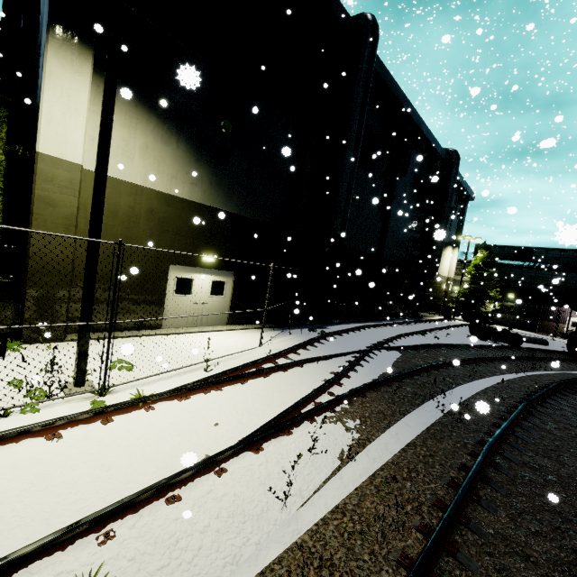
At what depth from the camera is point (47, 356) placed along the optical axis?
7281 millimetres

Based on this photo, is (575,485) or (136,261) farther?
(136,261)

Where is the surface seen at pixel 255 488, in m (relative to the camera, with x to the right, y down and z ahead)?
(-0.45, 2.71, 3.91)

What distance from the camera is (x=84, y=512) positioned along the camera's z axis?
123 inches

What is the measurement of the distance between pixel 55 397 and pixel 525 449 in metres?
9.62

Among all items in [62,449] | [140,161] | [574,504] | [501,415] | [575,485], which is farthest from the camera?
[140,161]

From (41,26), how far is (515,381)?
25.1 meters

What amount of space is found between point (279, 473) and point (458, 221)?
40.4 meters

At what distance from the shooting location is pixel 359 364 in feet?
31.9

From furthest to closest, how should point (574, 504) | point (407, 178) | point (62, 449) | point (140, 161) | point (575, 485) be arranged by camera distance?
point (407, 178) → point (140, 161) → point (575, 485) → point (574, 504) → point (62, 449)

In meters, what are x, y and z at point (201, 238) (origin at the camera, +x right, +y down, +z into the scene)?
(-3.48, -2.00, 11.52)

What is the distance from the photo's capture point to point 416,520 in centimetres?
377

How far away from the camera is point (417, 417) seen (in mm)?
7121

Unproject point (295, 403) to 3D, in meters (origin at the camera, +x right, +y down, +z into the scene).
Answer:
(0.14, 2.40, 6.01)

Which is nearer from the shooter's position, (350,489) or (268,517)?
(268,517)

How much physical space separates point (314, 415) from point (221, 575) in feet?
11.0

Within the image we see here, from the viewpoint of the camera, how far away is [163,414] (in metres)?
5.22

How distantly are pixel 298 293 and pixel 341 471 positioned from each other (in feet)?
36.7

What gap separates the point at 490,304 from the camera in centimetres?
3416

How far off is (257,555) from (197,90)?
12799 mm

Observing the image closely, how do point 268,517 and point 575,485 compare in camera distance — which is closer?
point 268,517

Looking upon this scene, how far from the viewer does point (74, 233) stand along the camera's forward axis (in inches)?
321

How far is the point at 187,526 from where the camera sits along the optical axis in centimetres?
319
